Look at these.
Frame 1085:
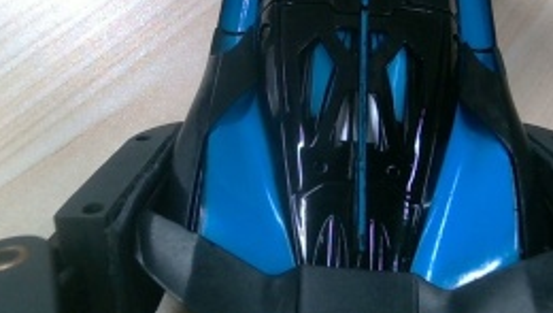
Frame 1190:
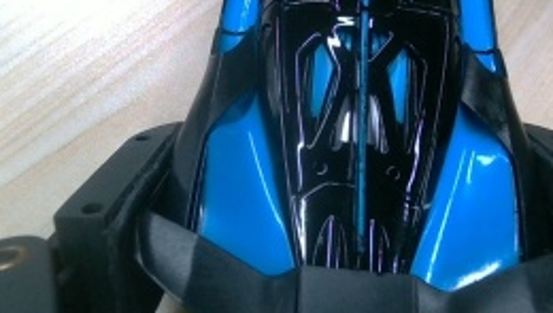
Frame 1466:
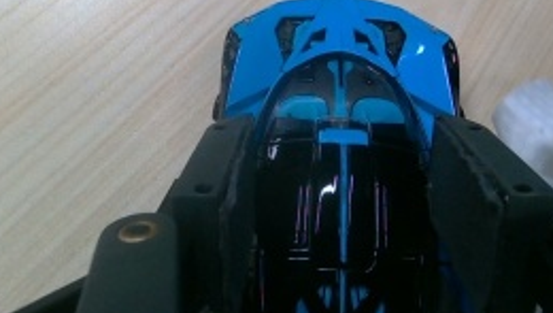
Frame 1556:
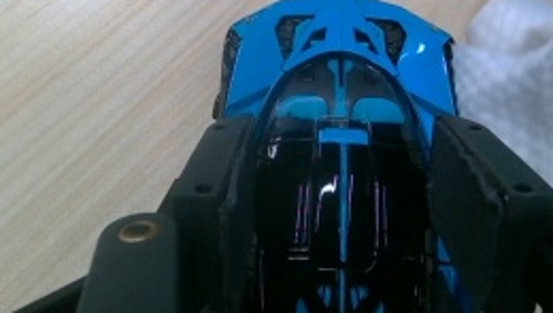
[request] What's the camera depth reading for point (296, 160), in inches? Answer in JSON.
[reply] {"answer_in": 3.6}
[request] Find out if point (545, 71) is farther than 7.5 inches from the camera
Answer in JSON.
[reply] {"answer": false}
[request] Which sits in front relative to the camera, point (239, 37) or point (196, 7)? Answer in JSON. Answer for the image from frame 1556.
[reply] {"answer": "point (239, 37)"}
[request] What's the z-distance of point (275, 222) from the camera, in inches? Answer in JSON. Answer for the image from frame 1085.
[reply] {"answer_in": 2.7}
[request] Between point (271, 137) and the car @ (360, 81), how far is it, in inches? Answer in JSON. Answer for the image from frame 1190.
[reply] {"answer_in": 0.7}
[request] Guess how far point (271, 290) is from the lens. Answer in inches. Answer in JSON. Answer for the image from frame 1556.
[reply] {"answer_in": 3.4}
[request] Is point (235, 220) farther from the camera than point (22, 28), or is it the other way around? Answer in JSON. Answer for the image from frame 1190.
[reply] {"answer": "point (22, 28)"}
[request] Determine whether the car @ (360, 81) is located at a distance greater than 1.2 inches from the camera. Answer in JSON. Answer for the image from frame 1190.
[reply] {"answer": true}
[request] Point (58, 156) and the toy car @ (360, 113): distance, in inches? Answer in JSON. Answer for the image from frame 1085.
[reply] {"answer_in": 3.2}
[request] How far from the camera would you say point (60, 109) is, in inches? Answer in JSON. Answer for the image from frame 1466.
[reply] {"answer_in": 6.0}
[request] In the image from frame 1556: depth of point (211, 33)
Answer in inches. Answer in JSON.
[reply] {"answer_in": 6.3}
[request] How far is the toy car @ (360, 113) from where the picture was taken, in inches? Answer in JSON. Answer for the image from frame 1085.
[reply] {"answer_in": 2.8}
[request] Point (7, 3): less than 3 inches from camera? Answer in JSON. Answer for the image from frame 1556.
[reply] {"answer": false}
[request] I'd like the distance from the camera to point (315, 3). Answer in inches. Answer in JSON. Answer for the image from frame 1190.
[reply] {"answer_in": 3.1}
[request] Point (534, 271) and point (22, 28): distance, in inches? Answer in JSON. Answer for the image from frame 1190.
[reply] {"answer_in": 5.6}
